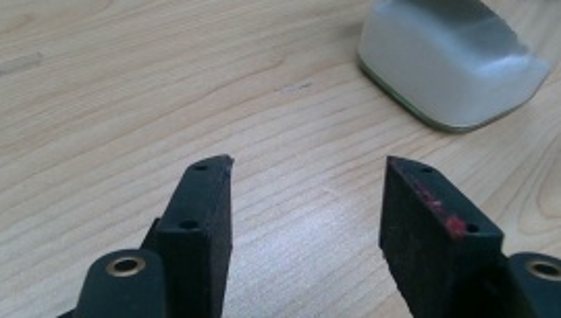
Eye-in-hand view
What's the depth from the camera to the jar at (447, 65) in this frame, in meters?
It's 0.186 m away.
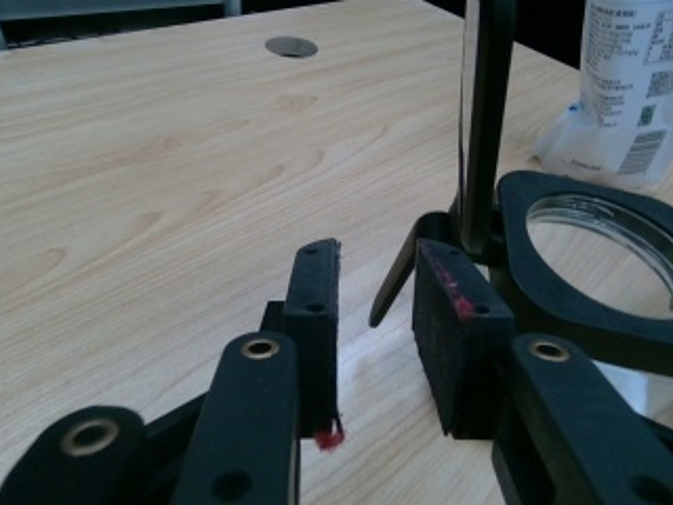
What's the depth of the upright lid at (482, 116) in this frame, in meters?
It's 0.102 m away.
